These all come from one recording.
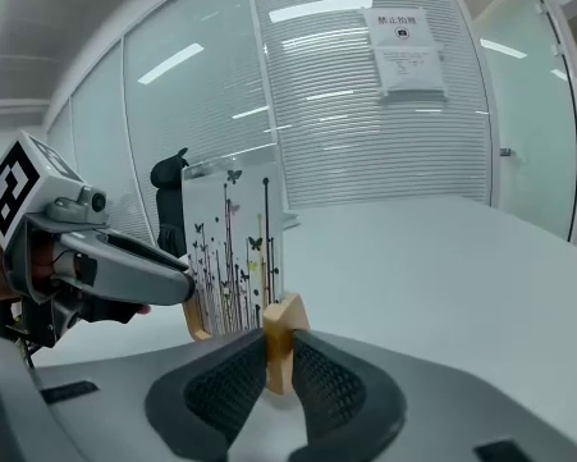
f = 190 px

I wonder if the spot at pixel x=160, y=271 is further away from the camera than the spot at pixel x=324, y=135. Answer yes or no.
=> no
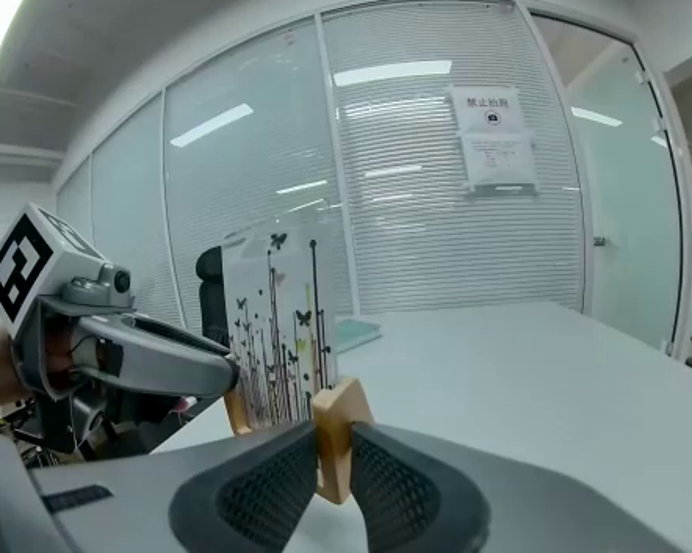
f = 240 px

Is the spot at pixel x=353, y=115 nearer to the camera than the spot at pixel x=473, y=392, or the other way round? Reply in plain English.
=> The spot at pixel x=473, y=392, by the look of it.
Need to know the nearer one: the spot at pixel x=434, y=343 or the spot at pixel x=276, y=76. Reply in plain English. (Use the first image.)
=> The spot at pixel x=434, y=343, by the look of it.
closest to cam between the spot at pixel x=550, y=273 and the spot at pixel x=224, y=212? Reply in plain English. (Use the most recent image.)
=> Pretty sure it's the spot at pixel x=550, y=273.
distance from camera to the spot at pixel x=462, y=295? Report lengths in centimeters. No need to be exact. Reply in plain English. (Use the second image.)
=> That's 97 cm.
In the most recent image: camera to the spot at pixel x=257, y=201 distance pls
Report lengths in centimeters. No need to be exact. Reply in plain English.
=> About 113 cm.
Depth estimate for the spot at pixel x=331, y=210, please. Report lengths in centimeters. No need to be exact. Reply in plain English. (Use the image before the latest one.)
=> About 80 cm.
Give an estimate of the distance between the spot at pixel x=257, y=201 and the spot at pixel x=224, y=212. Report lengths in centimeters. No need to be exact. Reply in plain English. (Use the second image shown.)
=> They're about 21 cm apart.
